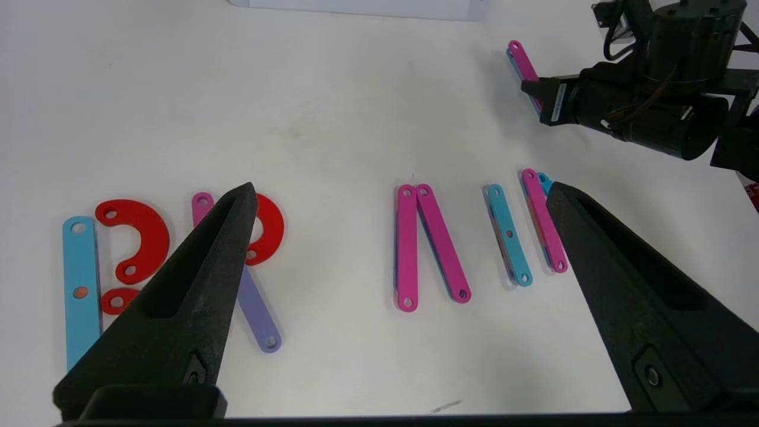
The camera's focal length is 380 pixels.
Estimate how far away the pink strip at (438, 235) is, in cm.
39.2
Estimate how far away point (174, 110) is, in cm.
36.0
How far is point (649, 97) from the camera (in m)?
0.351
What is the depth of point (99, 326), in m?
0.279
